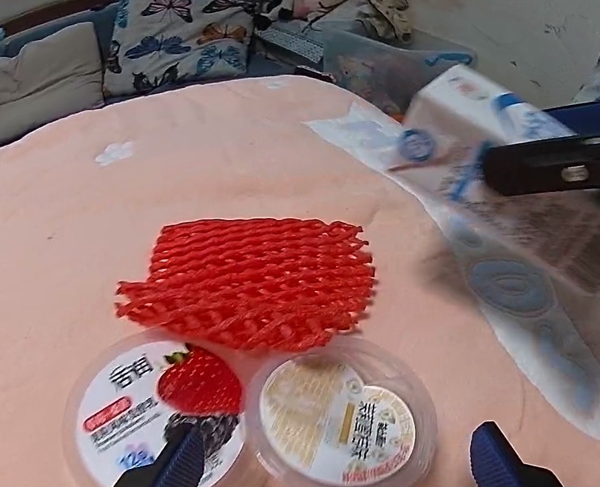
Which is farther away in this picture, the spot at pixel (446, 377) or the carton at (536, 223)?
=> spot at pixel (446, 377)
Which is farther away in this picture, the spot at pixel (78, 306) or the spot at pixel (335, 435)?
=> spot at pixel (78, 306)
Which is farther away in this picture, the spot at pixel (471, 63) or the spot at pixel (312, 336)?
=> spot at pixel (471, 63)
Which is farther away in this picture, the spot at pixel (144, 9) or the spot at pixel (592, 19)?
=> spot at pixel (144, 9)
